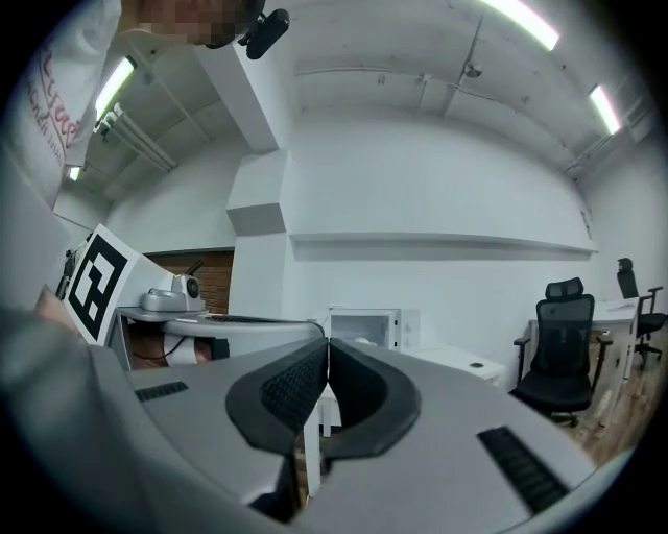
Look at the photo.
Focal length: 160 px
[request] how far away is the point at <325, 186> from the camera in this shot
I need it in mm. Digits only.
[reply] 1107
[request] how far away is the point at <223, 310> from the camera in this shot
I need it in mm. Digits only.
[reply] 1151
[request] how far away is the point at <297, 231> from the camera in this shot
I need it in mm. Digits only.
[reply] 1047
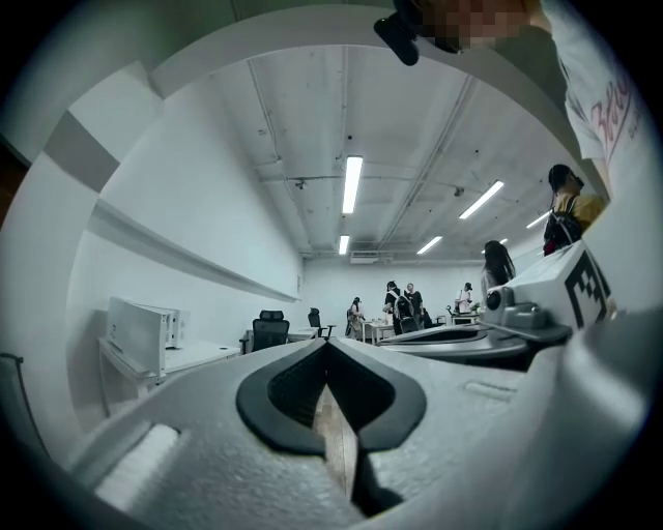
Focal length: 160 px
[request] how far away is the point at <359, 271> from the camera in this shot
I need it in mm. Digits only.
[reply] 5285
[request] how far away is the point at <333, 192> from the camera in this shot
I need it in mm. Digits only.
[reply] 2949
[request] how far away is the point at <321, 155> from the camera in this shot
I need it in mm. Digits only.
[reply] 2153
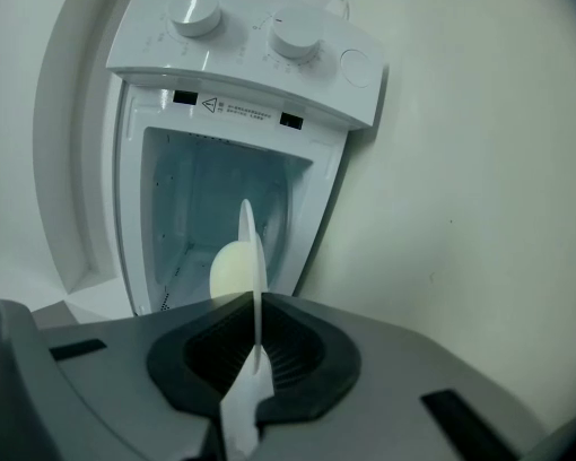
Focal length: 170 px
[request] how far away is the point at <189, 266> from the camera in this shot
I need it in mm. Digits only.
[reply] 368
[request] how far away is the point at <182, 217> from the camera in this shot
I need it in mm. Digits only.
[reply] 371
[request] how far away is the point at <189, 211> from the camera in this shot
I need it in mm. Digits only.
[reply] 389
